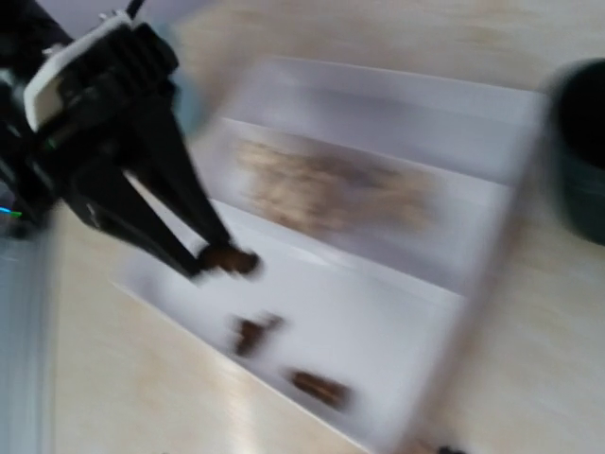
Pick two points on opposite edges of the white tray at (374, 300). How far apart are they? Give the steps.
Real size ≈ 26.4 cm
Edge pixels: (255, 375), (424, 76)
Apparent size = √((424 - 255)² + (375 - 76)²) = 343 px
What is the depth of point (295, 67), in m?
0.457
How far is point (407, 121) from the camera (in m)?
0.396
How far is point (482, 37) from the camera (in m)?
0.417
